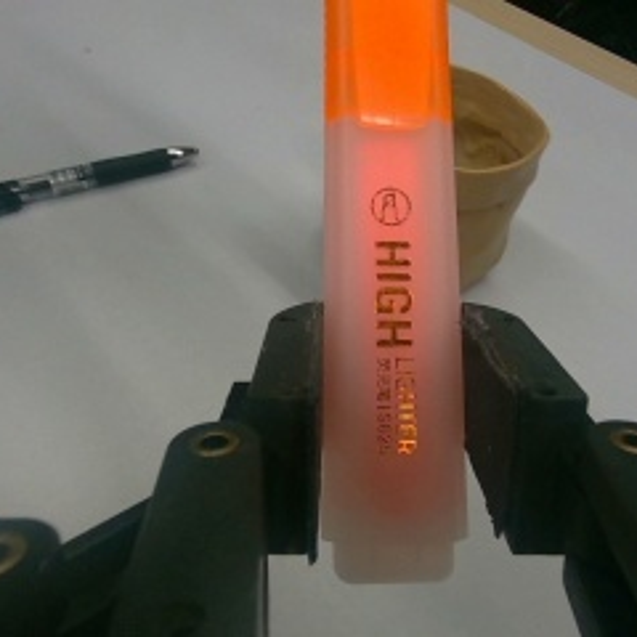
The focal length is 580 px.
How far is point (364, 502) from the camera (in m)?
0.083
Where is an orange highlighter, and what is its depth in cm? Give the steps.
Position in the image: (394, 518)
Edges: (325, 291), (457, 291)
Size in the image = 457 - 325 = 132 px
True size ≈ 2.0 cm
Depth = focal length × true size / size in the image = 580 × 2.0 / 132 = 8.8 cm
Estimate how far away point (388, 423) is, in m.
0.082
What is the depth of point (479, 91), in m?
0.242
